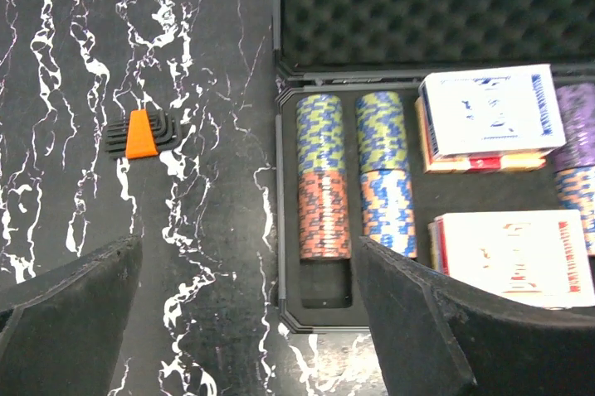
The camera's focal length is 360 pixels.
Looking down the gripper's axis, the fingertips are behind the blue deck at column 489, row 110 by 14.3 centimeters.
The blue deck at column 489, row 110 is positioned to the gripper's right.
